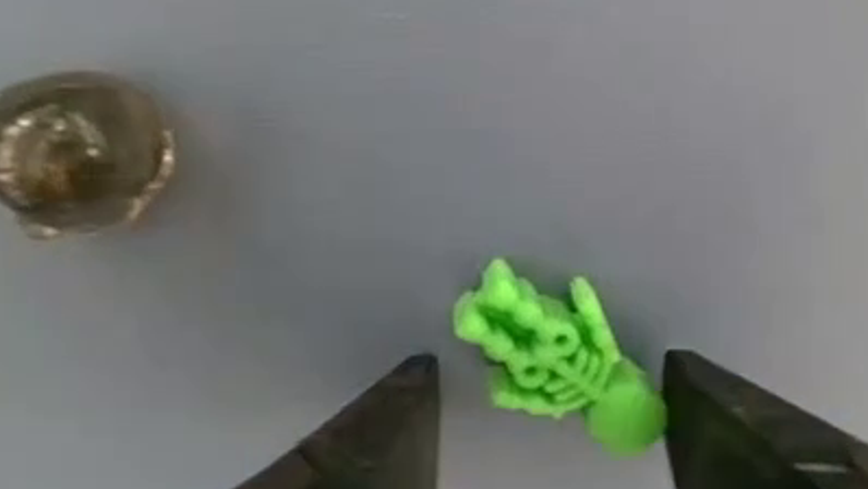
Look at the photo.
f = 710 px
The green skeleton trinket near (550, 359) is placed, relative to the dark round trinket near (75, 149), to the right in this shot.
best vertical move in the frame to get closer to the green skeleton trinket near (550, 359): up
Considering only the image's vertical axis, the way the green skeleton trinket near (550, 359) lies from the dark round trinket near (75, 149) is down.
